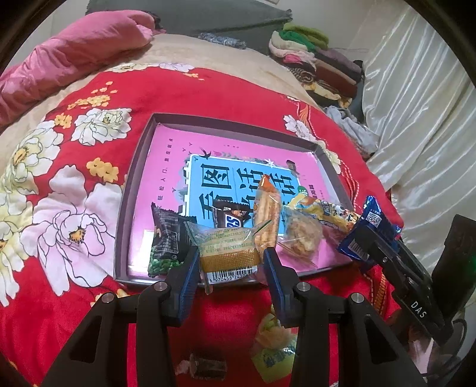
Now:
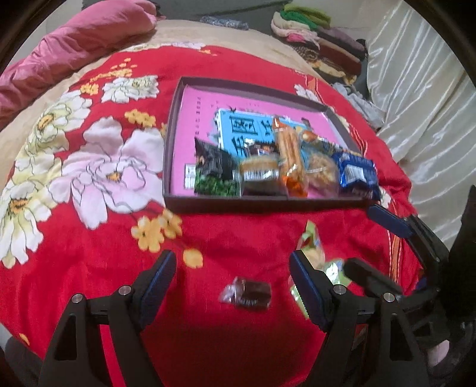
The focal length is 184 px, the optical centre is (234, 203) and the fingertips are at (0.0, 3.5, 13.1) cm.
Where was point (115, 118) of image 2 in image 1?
[78, 168]
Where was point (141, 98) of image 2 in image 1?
[107, 140]
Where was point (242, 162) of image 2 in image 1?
[202, 241]
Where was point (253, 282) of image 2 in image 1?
[207, 361]
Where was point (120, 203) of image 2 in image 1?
[78, 276]
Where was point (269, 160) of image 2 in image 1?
[235, 238]
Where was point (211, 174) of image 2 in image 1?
[165, 256]
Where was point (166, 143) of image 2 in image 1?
[121, 211]
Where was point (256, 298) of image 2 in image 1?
[210, 376]
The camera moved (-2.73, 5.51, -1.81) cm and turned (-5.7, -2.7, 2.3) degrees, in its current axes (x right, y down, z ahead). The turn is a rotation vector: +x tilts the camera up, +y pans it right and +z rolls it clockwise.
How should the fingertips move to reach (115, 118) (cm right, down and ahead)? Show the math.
In image 1: (78, 168)
Lens distortion: too large to triangulate
Depth by eye ≈ 17.4 cm
Right of the camera ≈ -14.6 cm
Down from the camera ≈ -10.5 cm
From the fingertips = (right, down, depth) − fingertips = (-14.6, -10.5, 17.4) − (0.0, 3.5, 13.1) = (-14.6, -14.0, 4.3) cm
Between the fingers? no
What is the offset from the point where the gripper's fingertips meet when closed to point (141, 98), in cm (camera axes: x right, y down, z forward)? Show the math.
In image 1: (107, 140)
Lens distortion: too large to triangulate
Depth by eye ≈ 20.5 cm
Right of the camera ≈ -13.2 cm
Down from the camera ≈ -15.0 cm
From the fingertips = (right, down, depth) − fingertips = (-13.2, -15.0, 20.5) − (0.0, 3.5, 13.1) = (-13.2, -18.5, 7.4) cm
Between the fingers? no
